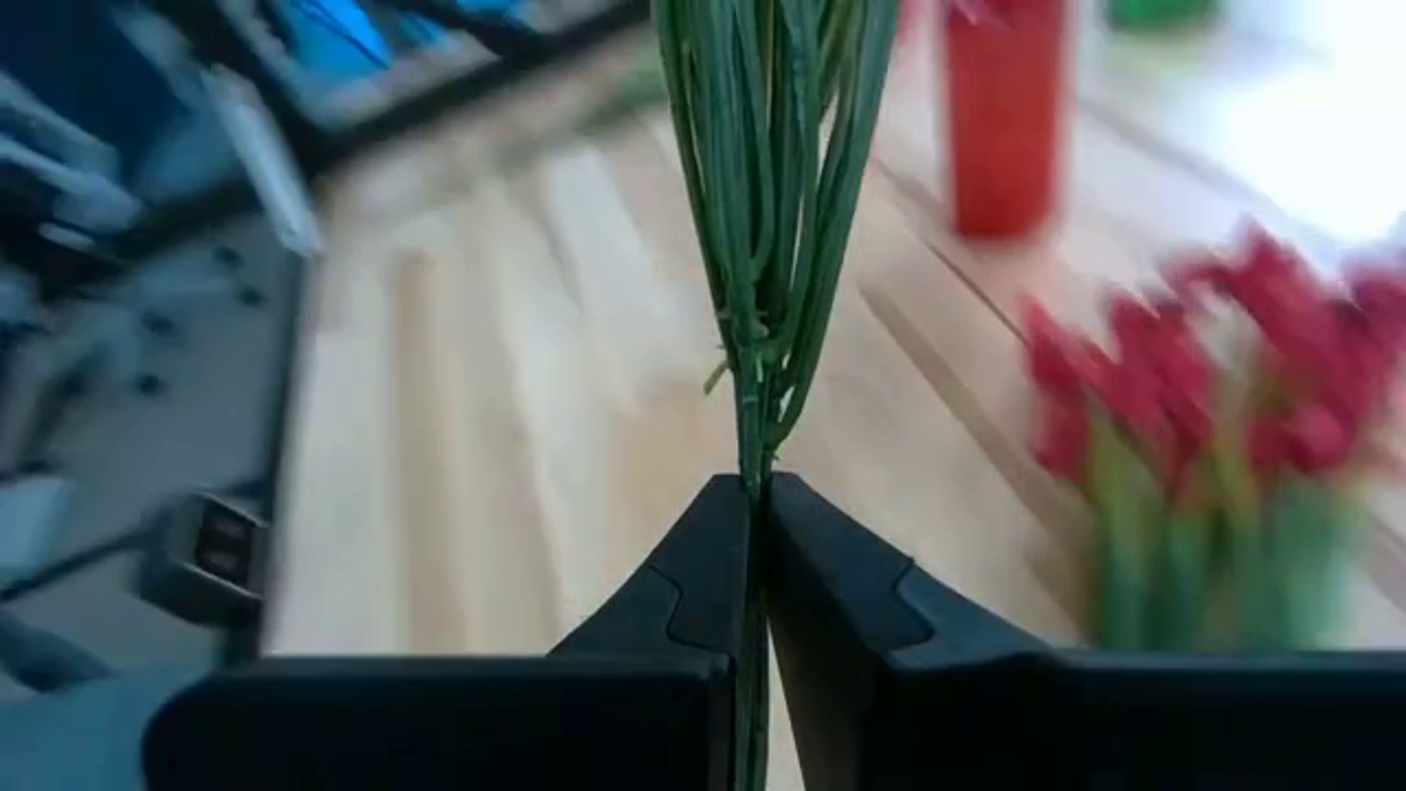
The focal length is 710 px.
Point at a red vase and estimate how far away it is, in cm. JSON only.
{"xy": [1000, 110], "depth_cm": 29.4}
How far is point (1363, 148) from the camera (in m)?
0.318
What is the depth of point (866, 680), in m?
0.063
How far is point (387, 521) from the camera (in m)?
0.350
